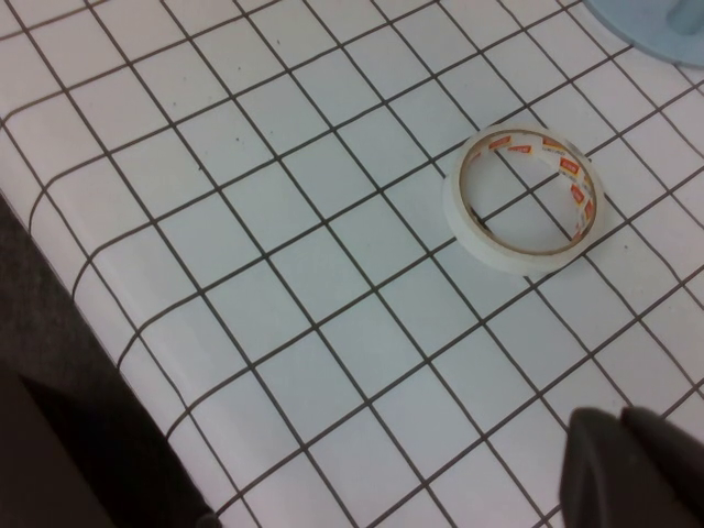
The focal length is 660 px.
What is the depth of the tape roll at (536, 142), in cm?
37.2
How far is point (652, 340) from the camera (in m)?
0.376
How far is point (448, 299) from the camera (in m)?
0.365
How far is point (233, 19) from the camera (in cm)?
41.3
